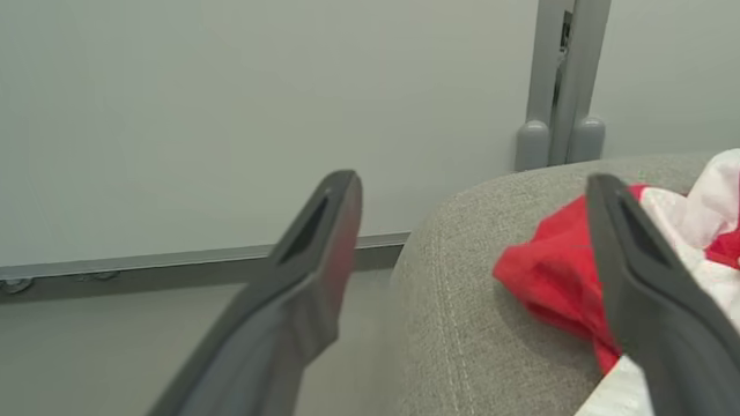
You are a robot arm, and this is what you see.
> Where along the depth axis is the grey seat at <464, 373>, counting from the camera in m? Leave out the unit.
0.282
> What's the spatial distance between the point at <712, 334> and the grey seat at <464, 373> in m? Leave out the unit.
0.221
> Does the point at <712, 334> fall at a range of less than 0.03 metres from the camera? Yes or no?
No
